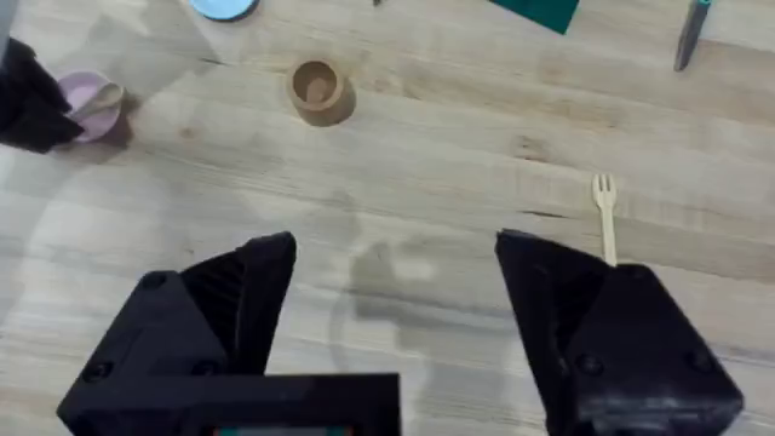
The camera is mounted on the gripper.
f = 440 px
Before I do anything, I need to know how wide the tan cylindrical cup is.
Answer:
0.059 m
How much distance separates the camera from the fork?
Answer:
0.497 m
